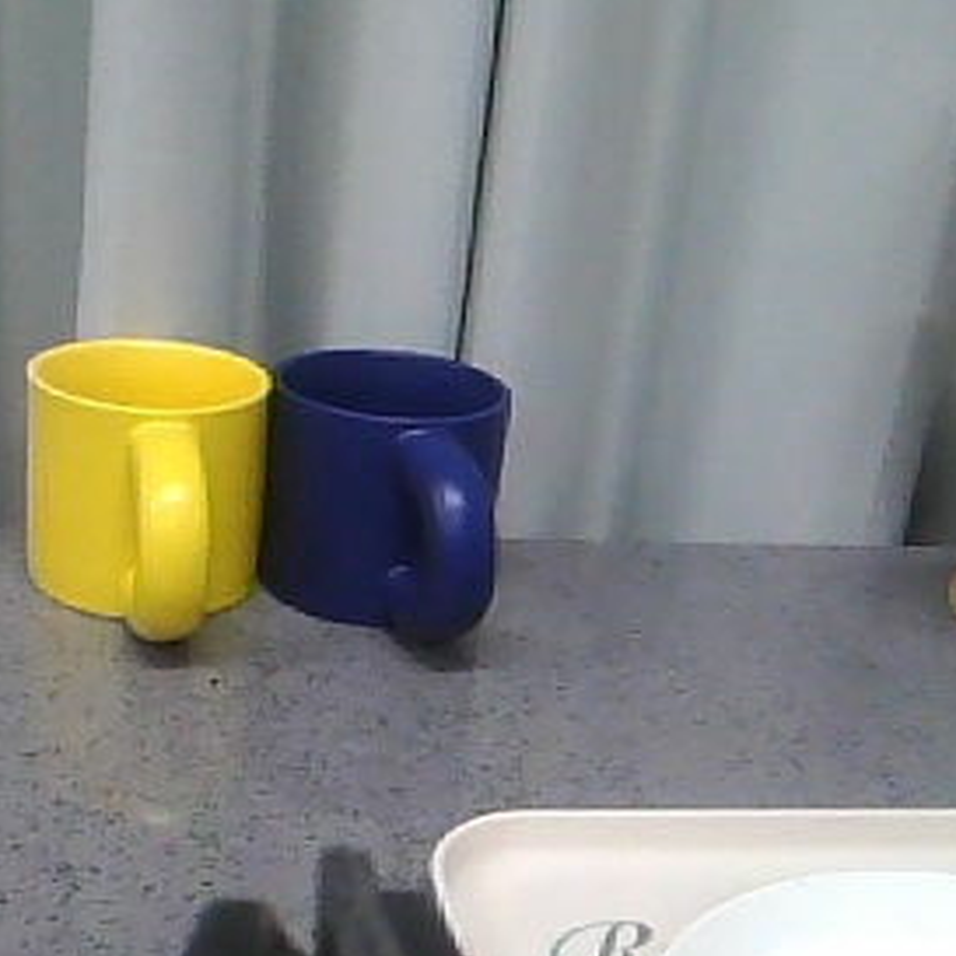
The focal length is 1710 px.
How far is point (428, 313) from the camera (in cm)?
67.4
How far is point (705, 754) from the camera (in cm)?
55.5
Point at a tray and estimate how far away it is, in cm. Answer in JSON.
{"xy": [565, 905], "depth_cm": 46.8}
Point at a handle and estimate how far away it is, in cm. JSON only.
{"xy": [439, 593], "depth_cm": 58.1}
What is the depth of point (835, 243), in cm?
67.9
